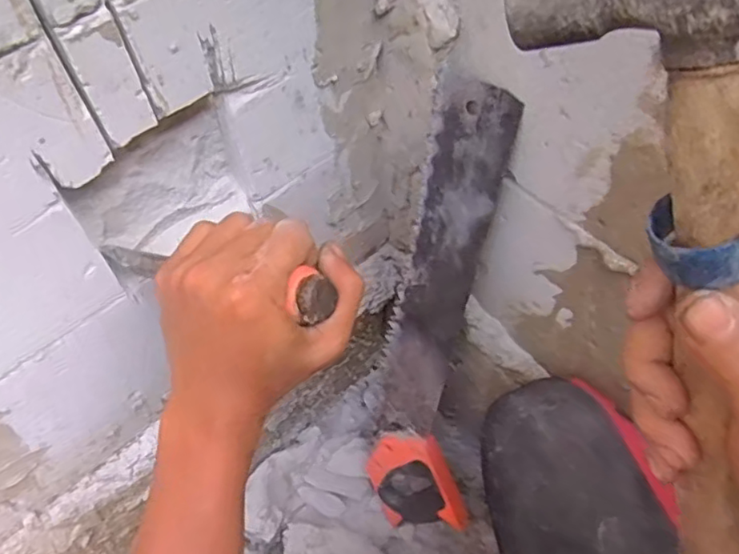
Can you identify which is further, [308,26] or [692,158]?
[308,26]

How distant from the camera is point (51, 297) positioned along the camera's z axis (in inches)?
15.98

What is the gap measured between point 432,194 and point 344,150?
0.09 m

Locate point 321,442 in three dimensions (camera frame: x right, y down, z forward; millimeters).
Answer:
(-64, 215, 813)

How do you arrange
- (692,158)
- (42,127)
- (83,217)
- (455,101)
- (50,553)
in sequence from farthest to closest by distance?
1. (50,553)
2. (455,101)
3. (83,217)
4. (42,127)
5. (692,158)

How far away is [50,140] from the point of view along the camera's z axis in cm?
33.1

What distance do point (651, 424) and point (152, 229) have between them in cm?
36.1

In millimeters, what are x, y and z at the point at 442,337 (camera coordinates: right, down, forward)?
(68, 56, 587)

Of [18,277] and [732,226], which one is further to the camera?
[18,277]

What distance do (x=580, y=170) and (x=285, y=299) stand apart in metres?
0.24

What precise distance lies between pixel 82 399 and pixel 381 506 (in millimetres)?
406

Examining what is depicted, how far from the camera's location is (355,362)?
2.605 feet

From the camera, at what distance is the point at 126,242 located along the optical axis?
17.79 inches

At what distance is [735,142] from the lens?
7.39 inches

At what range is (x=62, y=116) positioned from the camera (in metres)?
0.33

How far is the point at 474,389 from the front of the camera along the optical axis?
71.4 cm

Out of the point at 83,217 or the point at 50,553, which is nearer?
the point at 83,217

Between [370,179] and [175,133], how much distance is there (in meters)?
0.22

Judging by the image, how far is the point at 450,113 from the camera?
18.09 inches

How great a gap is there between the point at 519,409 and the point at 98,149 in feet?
1.22

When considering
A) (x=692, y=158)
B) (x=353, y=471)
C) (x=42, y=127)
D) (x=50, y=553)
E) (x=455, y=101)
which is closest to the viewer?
(x=692, y=158)

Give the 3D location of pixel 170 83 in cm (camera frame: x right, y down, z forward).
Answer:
(-12.0, -11.6, 36.3)

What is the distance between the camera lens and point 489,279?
58.4 centimetres
